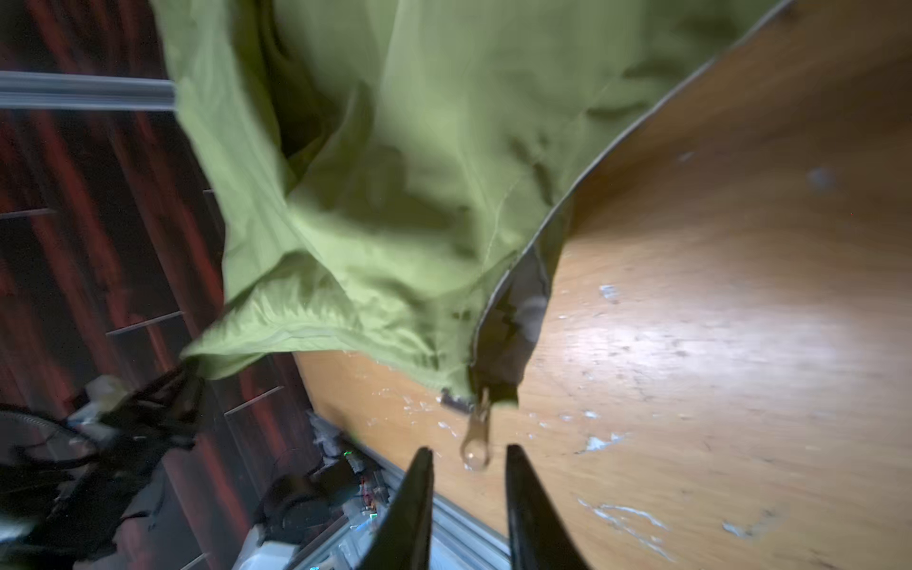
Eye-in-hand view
Which ways, and how much each, should the gripper shift so its fingertips land on the thin lime-green fabric jacket at column 384, row 270?
[A] right 3.3 centimeters, then up 3.0 centimeters, then forward 6.3 centimeters
[B] left 3.3 centimeters, then up 3.0 centimeters, then forward 6.3 centimeters
[C] left 3.3 centimeters, then down 3.0 centimeters, then forward 6.3 centimeters
[D] right 3.3 centimeters, then down 3.0 centimeters, then forward 6.3 centimeters
-> [B]
